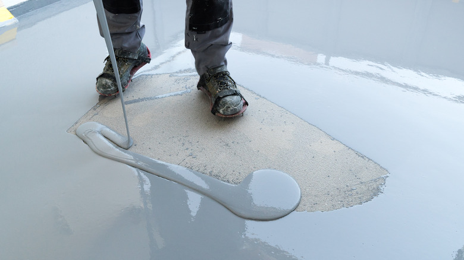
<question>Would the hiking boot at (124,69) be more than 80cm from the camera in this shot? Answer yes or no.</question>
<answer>Yes</answer>
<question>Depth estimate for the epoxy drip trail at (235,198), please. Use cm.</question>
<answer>The epoxy drip trail at (235,198) lies at roughly 133.7cm from the camera.</answer>
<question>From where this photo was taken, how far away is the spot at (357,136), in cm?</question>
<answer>The camera sees the spot at (357,136) at a depth of 158.0cm.</answer>
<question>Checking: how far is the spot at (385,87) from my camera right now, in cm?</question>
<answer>The distance from the camera to the spot at (385,87) is 186.0cm.</answer>
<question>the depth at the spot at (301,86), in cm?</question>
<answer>The range from the camera to the spot at (301,86) is 187.4cm.</answer>
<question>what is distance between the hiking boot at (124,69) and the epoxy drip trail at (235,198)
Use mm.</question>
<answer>The distance from the hiking boot at (124,69) to the epoxy drip trail at (235,198) is 817mm.</answer>
